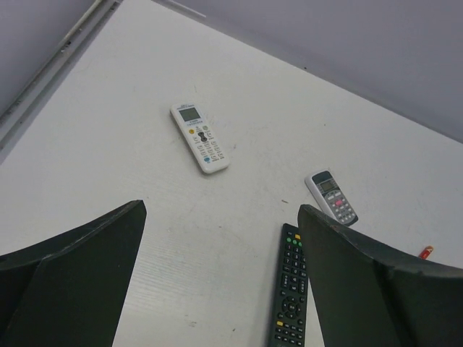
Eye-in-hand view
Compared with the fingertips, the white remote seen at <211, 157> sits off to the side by one inch left.
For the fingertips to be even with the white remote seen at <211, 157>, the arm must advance nine inches.
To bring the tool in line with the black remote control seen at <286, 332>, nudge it right.
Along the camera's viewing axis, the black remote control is fourteen inches out.
